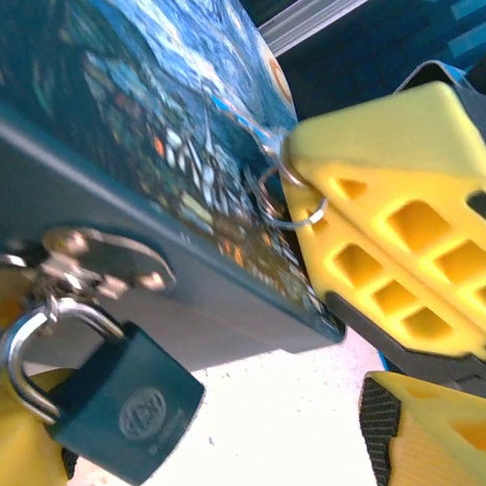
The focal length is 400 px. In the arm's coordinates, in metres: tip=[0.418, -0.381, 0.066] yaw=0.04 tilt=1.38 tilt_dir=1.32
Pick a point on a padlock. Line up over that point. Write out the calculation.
Padlock: pixel (119, 404)
Where the gripper would land: (73, 429)
Gap right in the picture ≈ -0.028 m, after correcting for the viewing angle (in raw pixels, the point is right of the landing spot)
Gap up in the picture ≈ -0.012 m, after correcting for the viewing angle (in raw pixels, the point is above the landing spot)
Picture right, in the arm's axes = (cos(yaw), sin(yaw)) = (cos(0.04), sin(0.04)) = (0.999, 0.040)
Picture up, in the arm's axes = (-sin(yaw), cos(yaw)) = (-0.040, 0.999)
Move = gap right * picture right + gap up * picture up = -0.028 * (0.999, 0.040) + (-0.012) * (-0.040, 0.999) = (-0.027, -0.013) m
Goal = tip + move = (0.418, -0.381) + (-0.027, -0.013) = (0.391, -0.394) m
Distance to move = sqrt((-0.027)^2 + (-0.013)^2) = 0.030 m
Lined up before the move (within 0.02 m)? 0.030 >= 0.02, so no
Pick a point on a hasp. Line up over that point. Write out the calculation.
Hasp: pixel (69, 243)
Where the gripper would land: (73, 429)
Gap right in the picture ≈ -0.052 m
Gap up in the picture ≈ 0.003 m
Picture right, in the arm's axes = (cos(yaw), sin(yaw)) = (cos(0.04), sin(0.04)) = (0.999, 0.040)
Picture up, in the arm's axes = (-sin(yaw), cos(yaw)) = (-0.040, 0.999)
Move = gap right * picture right + gap up * picture up = -0.052 * (0.999, 0.040) + 0.003 * (-0.040, 0.999) = (-0.052, 0.001) m
Goal = tip + move = (0.418, -0.381) + (-0.052, 0.001) = (0.366, -0.380) m
Distance to move = sqrt((-0.052)^2 + 0.001^2) = 0.052 m
Lined up before the move (within 0.02 m)? 0.052 >= 0.02, so no
